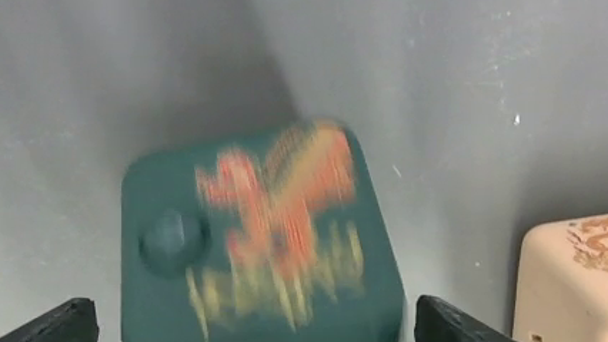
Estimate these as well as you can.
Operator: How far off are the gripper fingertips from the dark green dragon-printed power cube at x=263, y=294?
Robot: Approx. 3.7 cm.
